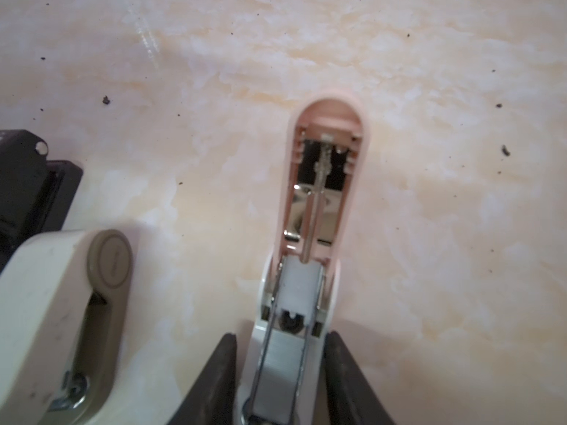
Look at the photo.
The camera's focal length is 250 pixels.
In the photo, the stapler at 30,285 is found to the left of the gripper.
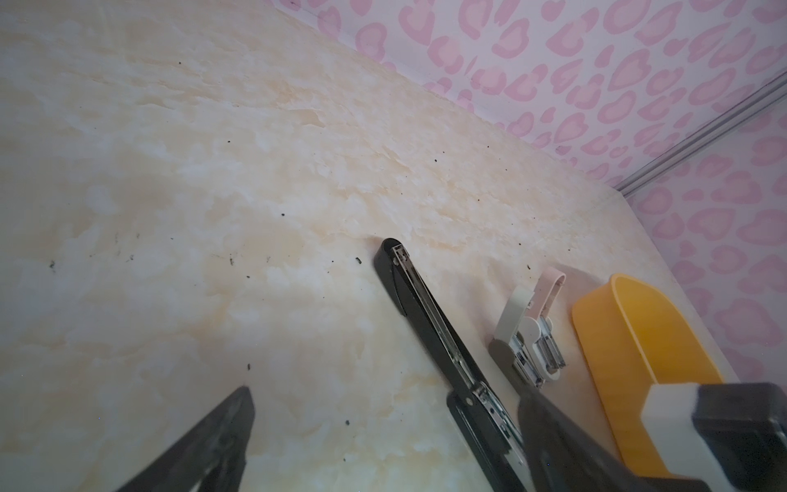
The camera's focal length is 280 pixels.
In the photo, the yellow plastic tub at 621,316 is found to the right of the gripper.
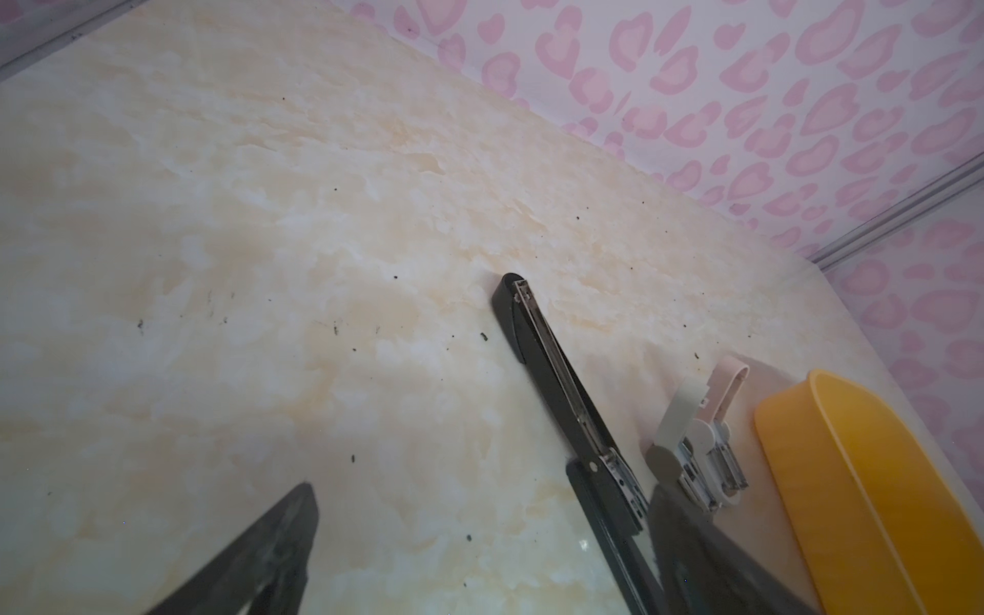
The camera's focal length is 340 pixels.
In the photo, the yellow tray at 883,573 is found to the right of the gripper.
